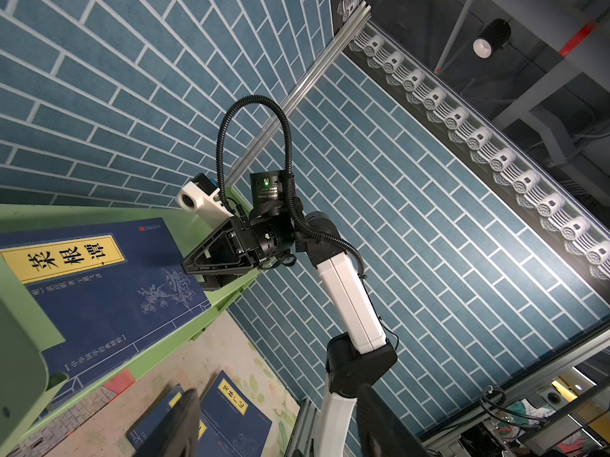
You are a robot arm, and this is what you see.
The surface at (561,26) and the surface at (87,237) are 2713 millimeters apart.
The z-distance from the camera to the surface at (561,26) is 1907 millimeters.
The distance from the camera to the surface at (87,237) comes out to 252 millimeters.
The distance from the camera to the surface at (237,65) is 623 millimeters.
